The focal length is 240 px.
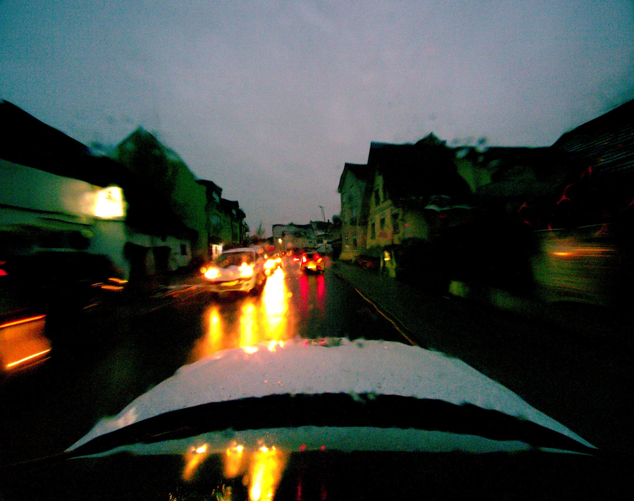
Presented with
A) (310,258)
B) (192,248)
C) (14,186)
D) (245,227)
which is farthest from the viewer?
(245,227)

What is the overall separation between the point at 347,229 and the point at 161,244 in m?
22.1

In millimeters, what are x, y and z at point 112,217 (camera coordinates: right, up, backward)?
(-10031, 1478, -11371)

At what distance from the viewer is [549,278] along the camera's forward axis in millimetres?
3577

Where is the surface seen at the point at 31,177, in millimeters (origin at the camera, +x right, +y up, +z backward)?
(-10244, 2484, -8389)

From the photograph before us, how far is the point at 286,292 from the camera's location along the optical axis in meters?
8.77

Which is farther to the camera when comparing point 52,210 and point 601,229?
point 52,210

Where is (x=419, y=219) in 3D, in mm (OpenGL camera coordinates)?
(5824, 1746, -14025)

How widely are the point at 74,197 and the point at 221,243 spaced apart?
1863 centimetres

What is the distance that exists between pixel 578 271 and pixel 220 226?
29.7m

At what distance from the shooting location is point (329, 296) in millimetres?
7774

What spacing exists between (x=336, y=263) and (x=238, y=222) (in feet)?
73.4

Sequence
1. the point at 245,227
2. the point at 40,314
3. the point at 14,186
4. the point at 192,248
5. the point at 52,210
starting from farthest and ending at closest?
the point at 245,227 → the point at 192,248 → the point at 52,210 → the point at 14,186 → the point at 40,314

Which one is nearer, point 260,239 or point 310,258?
point 310,258

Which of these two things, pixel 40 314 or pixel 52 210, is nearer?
pixel 40 314

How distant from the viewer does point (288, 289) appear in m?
9.31

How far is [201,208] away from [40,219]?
15.0 metres

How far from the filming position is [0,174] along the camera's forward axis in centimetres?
753

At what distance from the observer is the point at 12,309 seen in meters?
2.62

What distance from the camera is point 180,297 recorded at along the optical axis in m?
8.81

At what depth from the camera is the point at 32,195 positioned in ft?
27.5

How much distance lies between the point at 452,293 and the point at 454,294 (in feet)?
0.34

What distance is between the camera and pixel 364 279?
11.9 metres
